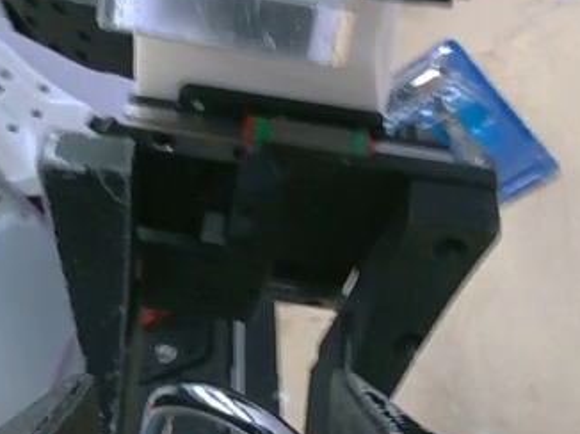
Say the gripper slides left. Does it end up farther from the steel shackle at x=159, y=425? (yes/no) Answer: No.
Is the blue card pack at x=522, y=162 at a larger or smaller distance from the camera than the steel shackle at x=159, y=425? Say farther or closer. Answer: Farther.
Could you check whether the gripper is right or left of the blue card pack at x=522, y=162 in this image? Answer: Left.
